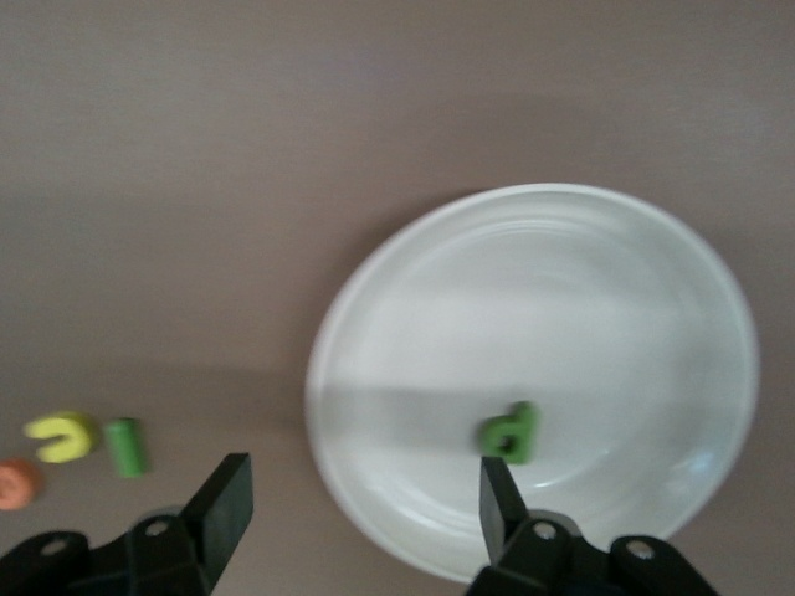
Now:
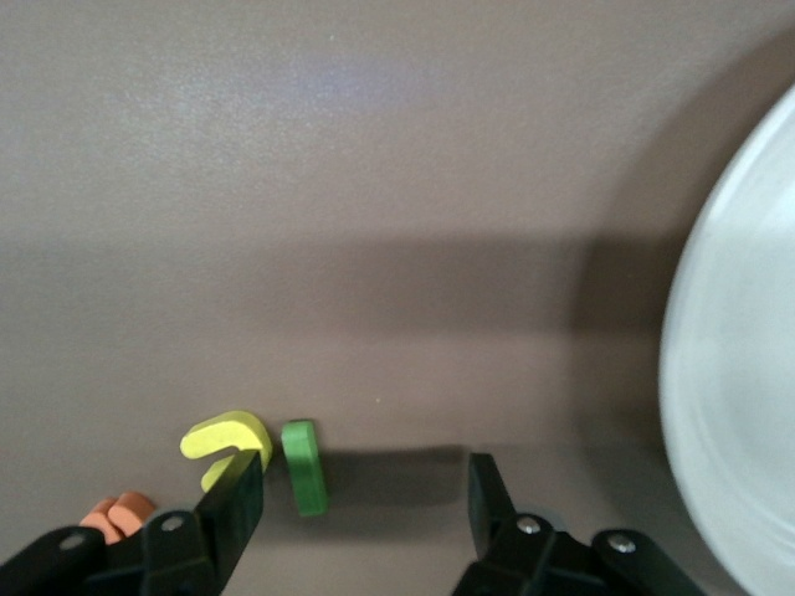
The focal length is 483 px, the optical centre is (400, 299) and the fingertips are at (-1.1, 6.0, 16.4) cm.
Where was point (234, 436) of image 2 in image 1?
[68, 427]
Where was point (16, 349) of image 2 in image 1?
out of view
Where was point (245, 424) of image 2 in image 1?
[76, 421]
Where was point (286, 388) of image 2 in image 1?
[107, 397]
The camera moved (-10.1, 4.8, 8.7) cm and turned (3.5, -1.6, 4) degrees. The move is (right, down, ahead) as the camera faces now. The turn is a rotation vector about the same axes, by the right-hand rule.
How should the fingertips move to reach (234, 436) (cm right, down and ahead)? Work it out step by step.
In image 1: (68, 427)
Lens distortion: small
Corrected for the turn = (68, 427) rotated by (-3.5, 1.6, -4) degrees = (92, 479)
Disparity in x = 92 − 234 = -142 px
Pixels from centre = 92 − 400 = -308 px
Depth = (focal length × move right − pixels from centre × move ahead) ÷ disparity = (483 × (-10.1) − (-308) × 8.7) ÷ (-142) = (-4878.3 − (-2679.6)) ÷ (-142) = -2198.7 ÷ (-142) = 15.5 cm
Right of the camera = (x − centre x) × depth ÷ focal length = (234 − 400) × 15.5 ÷ 483 = -5.3 cm
Down from the camera = (y − centre y) × depth ÷ focal length = (436 − 299) × 15.5 ÷ 483 = 4.4 cm
From the fingertips = (right, down, depth) − fingertips = (-5.3, 4.4, 15.5) − (-1.1, 6.0, 16.4) = (-4.2, -1.6, -0.9) cm
Would the fingertips close on that exact spot? maybe
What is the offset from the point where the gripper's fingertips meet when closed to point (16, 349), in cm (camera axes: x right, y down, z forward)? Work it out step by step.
In image 1: out of view, so can't triangulate
Estimated depth ≈ 15.2 cm
Right of the camera ≈ -12.3 cm
Down from the camera ≈ 1.6 cm
From the fingertips = (right, down, depth) − fingertips = (-12.3, 1.6, 15.2) − (-1.1, 6.0, 16.4) = (-11.2, -4.4, -1.2) cm
Would the fingertips close on that exact spot? no
